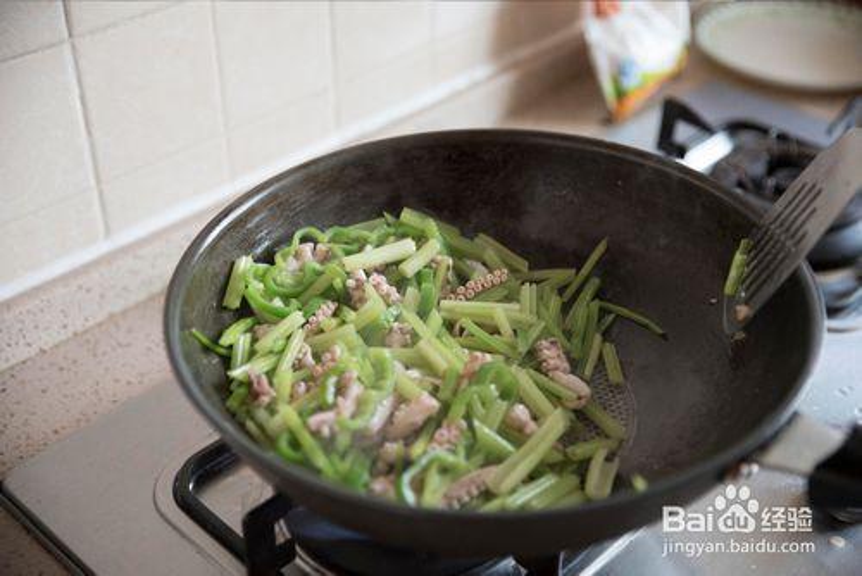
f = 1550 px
Q: If I'm looking through this camera, how far away is the celery stick near x=528, y=454?
A) 34.4 cm
B) 16.1 cm
C) 73.3 cm
D) 156.1 cm
A: C) 73.3 cm
Q: Tell me the distance from the viewpoint to the wok rim.
A) 63.0 cm
B) 95.0 cm
A: A) 63.0 cm
Q: Find which of the meat piece near x=411, y=416 and the black wok lies farther from the camera.
A) the meat piece
B) the black wok
A: B) the black wok
Q: For this image, determine the depth of the spot at pixel x=81, y=61.
A) 83.5 cm
B) 131.1 cm
A: A) 83.5 cm
Q: How far is the stir-fried food from where the picture was taken?
A) 128.2 cm
B) 77.6 cm
A: B) 77.6 cm
Q: The spot at pixel x=130, y=212: more than 200 cm from the lens or not?
A) Yes
B) No
A: B) No
Q: Depth to the spot at pixel x=747, y=245, please.
A) 144.5 cm
B) 78.5 cm
C) 42.6 cm
A: B) 78.5 cm
